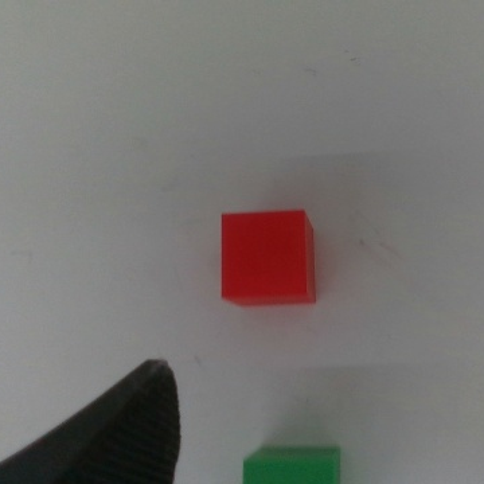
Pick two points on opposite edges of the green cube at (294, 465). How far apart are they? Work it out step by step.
Physical size: about 5.2 cm
Opposite edges: (244, 465), (339, 465)
Apparent size = 339 - 244 = 95 px
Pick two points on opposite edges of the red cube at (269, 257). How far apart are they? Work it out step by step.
Physical size: about 5.1 cm
Opposite edges: (222, 259), (312, 256)
Apparent size = sqrt((312 - 222)^2 + (259 - 256)^2) = 90 px
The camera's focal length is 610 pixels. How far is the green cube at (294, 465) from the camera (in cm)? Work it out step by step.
Distance from the camera = focal length * physical size / apparent size = 610 * 5.2 / 95 = 33.4 cm
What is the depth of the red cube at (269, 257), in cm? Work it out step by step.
Distance from the camera = focal length * physical size / apparent size = 610 * 5.1 / 90 = 34.6 cm
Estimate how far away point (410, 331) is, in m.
0.389
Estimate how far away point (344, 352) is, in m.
0.389
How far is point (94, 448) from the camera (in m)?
0.084
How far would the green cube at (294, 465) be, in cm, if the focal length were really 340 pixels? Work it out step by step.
Distance from the camera = focal length * physical size / apparent size = 340 * 5.2 / 95 = 18.6 cm
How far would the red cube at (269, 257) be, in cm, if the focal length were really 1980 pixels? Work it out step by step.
Distance from the camera = focal length * physical size / apparent size = 1980 * 5.1 / 90 = 112.2 cm
